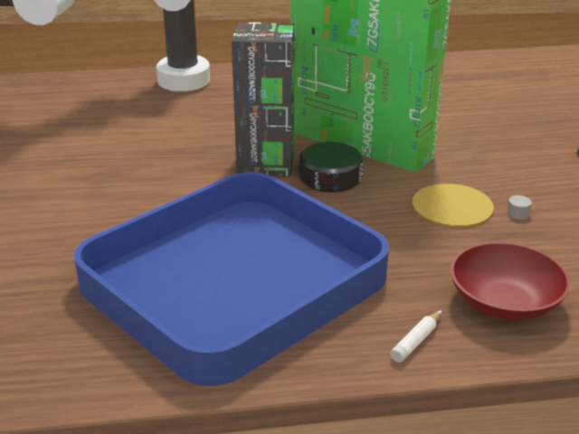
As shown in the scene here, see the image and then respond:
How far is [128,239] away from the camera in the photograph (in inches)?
37.91

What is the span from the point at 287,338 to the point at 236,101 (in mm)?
370

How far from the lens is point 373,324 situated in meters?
0.87

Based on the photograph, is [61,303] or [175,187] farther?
[175,187]

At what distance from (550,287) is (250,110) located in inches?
17.07

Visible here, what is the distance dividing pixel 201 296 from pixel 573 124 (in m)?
0.67

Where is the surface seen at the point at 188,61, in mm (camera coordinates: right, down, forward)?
(-163, -252, 1359)

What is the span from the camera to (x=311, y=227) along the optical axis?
1016 mm

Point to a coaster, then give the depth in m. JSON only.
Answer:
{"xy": [452, 205], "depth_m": 1.060}

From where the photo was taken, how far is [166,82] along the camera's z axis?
136.3 centimetres

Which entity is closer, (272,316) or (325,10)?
(272,316)

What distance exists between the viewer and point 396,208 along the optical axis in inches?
41.83

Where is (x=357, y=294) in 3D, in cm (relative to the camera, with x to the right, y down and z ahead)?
(7.2, 8.2, 88.9)

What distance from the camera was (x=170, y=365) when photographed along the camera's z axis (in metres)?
0.81

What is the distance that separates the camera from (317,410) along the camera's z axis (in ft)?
2.56

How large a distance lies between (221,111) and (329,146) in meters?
0.25

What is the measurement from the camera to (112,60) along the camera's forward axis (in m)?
3.84

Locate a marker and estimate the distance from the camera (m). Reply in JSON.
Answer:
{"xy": [414, 337], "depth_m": 0.829}
